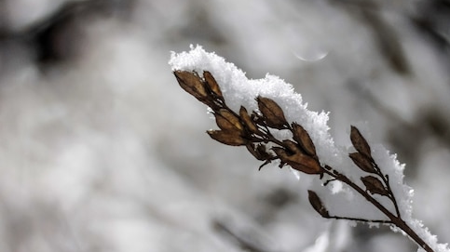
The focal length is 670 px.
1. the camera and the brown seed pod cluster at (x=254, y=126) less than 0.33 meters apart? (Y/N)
Y
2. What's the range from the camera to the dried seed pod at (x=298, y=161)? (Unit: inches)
7.1 inches
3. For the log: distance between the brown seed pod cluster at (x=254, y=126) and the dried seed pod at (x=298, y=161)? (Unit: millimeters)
16 millimeters
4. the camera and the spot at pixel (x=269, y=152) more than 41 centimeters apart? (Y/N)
N
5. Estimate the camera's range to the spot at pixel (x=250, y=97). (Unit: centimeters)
19.0 centimeters
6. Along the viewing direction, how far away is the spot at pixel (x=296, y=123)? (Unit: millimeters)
187 millimeters
